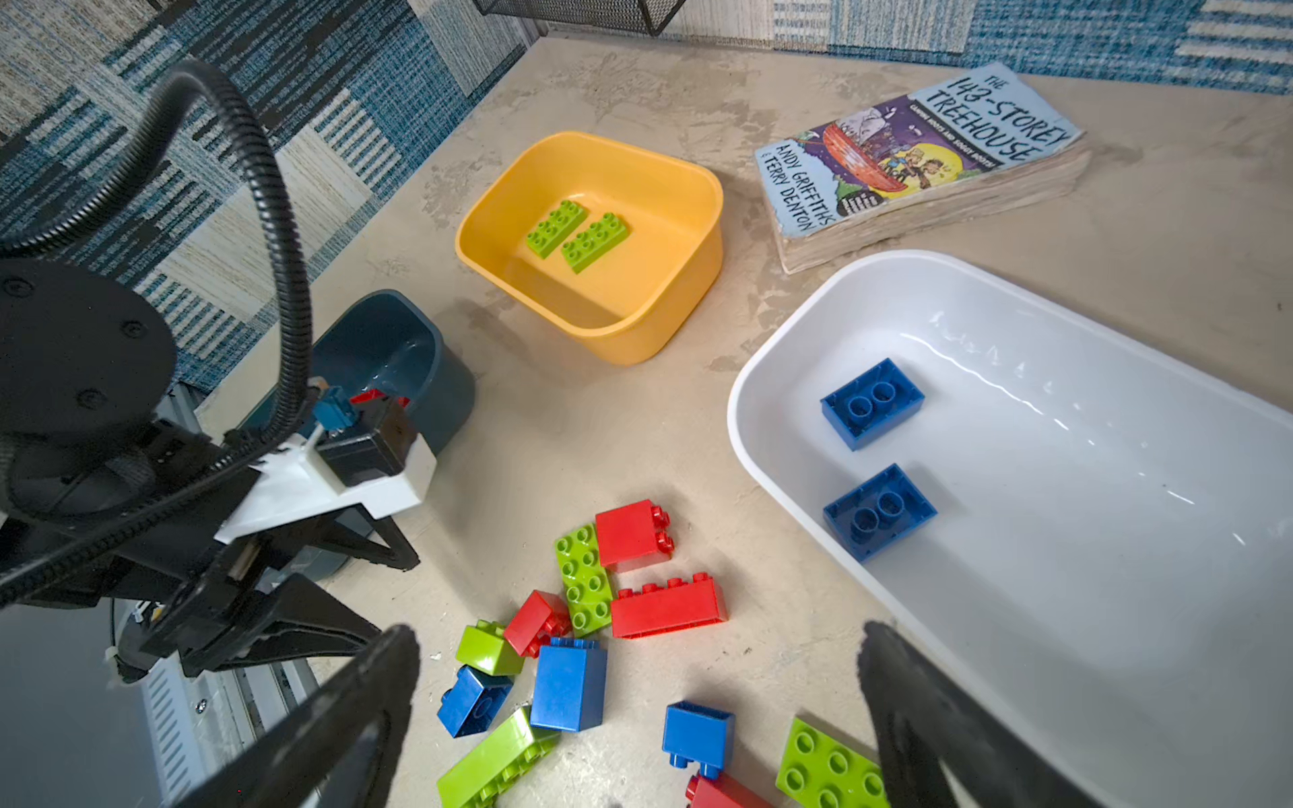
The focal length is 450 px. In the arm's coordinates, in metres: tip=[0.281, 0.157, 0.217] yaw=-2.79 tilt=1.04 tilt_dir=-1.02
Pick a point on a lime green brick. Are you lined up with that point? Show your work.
Lime green brick: at (828, 776)
Spot straight below the gripper: (753, 682)
Offset right in the image: about 0.034 m
Offset up in the image: about -0.038 m
Image right, in the arm's axes = (cos(yaw), sin(yaw)) = (cos(-2.79), sin(-2.79)) = (-0.939, -0.344)
Image up, in the arm's axes = (-sin(yaw), cos(yaw)) = (0.344, -0.939)
Move = offset right * image right + offset up * image up = 0.034 * (-0.939, -0.344) + (-0.038) * (0.344, -0.939) = (-0.045, 0.024) m
Goal = tip + move = (0.281, 0.157) + (-0.045, 0.024) = (0.236, 0.181) m
Distance to move = sqrt((-0.045)^2 + 0.024^2) = 0.051 m
Lined up (within 0.02 m)? 0.051 >= 0.02, so no
